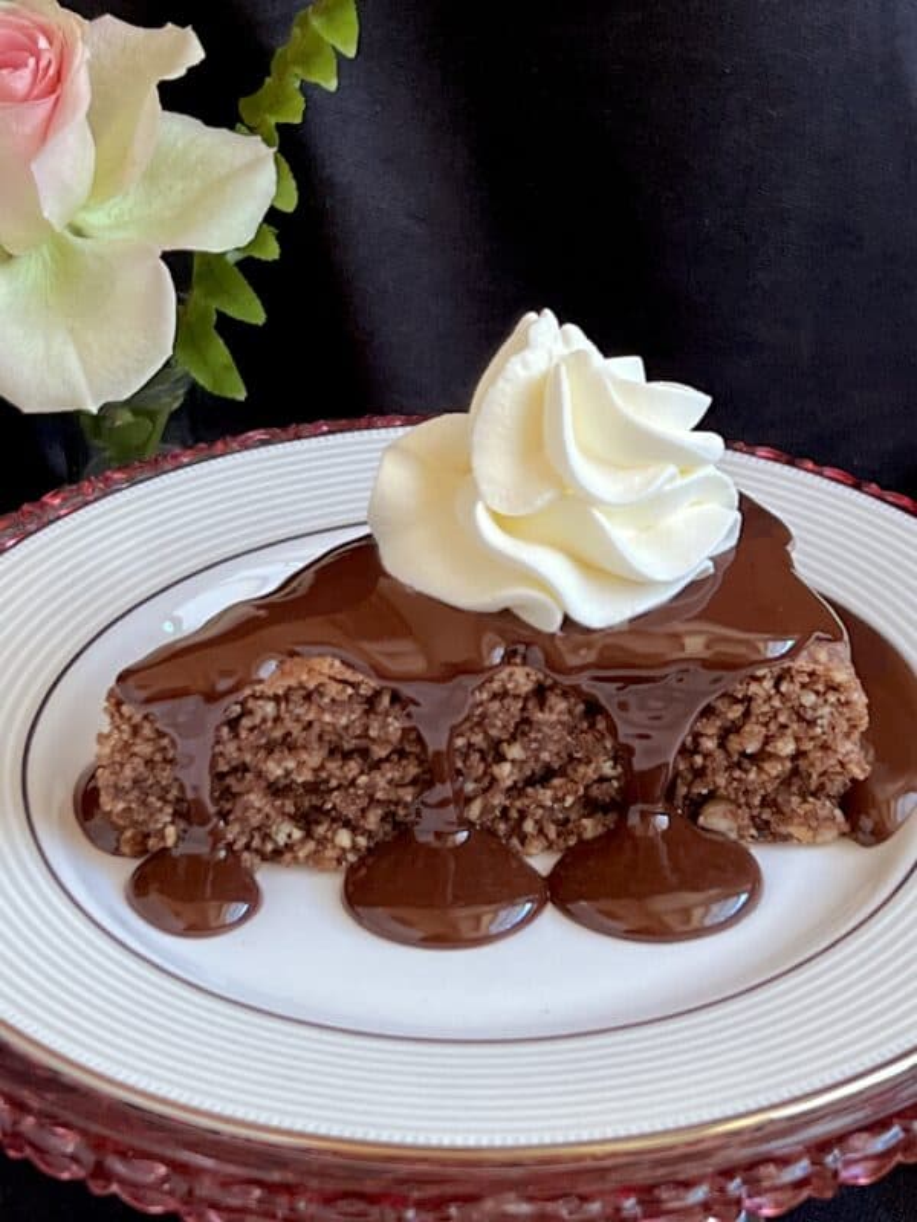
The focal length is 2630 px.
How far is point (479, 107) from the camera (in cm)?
49.5
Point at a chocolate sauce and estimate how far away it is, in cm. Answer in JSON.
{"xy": [656, 879], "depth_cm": 37.9}
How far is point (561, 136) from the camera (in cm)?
49.5
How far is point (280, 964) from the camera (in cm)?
36.9
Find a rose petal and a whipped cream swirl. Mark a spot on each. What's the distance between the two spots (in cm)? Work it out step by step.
Rose petal: at (193, 191), depth: about 39.2 cm
Whipped cream swirl: at (558, 488), depth: about 38.4 cm
Offset across the image: about 7.0 cm
Depth offset = 39.2 - 38.4 = 0.8 cm
Straight-line distance = sqrt(offset across the image^2 + depth offset^2) = sqrt(7.0^2 + 0.8^2) = 7.0 cm
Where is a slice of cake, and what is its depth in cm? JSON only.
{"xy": [508, 759], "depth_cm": 38.9}
